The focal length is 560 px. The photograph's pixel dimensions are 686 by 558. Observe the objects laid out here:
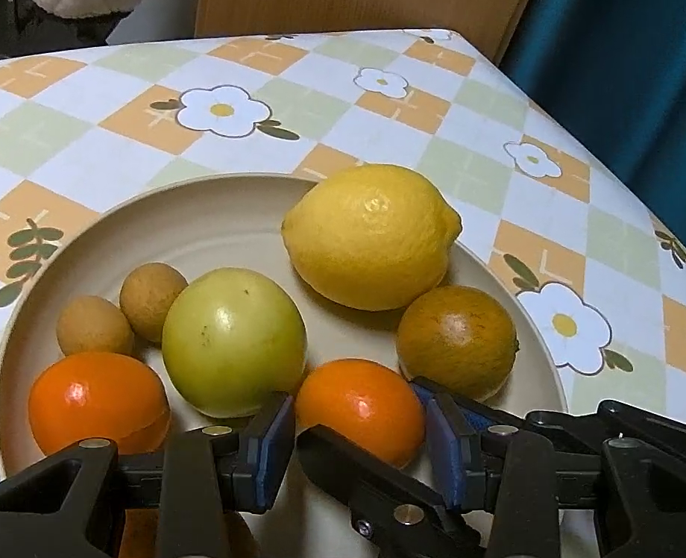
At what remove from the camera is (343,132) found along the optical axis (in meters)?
0.316

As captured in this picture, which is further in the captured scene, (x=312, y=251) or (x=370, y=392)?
(x=312, y=251)

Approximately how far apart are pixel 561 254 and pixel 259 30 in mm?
381

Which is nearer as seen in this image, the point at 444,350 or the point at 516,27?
the point at 444,350

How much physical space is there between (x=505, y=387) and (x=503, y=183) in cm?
15.7

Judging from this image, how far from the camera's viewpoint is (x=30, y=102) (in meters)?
0.275

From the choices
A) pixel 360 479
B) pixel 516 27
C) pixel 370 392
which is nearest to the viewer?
pixel 360 479

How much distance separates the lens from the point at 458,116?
1.188 feet

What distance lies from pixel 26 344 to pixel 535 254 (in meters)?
0.241

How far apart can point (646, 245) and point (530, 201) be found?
8.7cm

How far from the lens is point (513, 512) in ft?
0.244

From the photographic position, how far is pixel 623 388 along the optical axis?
236mm

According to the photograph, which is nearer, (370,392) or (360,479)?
(360,479)

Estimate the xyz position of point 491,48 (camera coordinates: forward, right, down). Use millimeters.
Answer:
(513, 148, -231)

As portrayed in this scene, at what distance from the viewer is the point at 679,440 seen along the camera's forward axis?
0.142 m

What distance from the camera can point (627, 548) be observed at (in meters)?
0.059

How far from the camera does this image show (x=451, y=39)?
0.475 metres

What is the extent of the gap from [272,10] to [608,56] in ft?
1.063

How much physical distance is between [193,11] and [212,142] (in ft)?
2.860

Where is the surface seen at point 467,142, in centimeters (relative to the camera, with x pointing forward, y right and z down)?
(34.1, 7.8, -8.6)

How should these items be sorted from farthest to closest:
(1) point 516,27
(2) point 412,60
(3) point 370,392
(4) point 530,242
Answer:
(1) point 516,27 → (2) point 412,60 → (4) point 530,242 → (3) point 370,392

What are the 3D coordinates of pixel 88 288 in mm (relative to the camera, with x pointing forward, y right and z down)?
(188, -92, 3)

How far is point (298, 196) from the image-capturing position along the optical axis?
0.234m
